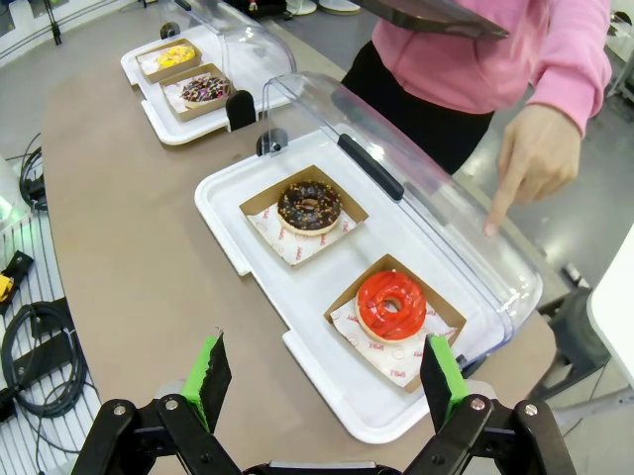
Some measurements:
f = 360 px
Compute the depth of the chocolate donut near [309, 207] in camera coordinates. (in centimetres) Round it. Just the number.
52

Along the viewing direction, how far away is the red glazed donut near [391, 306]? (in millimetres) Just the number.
458

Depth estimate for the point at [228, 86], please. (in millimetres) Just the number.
648

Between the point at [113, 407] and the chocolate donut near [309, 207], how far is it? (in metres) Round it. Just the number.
0.45

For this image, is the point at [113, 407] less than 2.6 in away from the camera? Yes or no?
no

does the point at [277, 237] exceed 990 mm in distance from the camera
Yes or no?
no

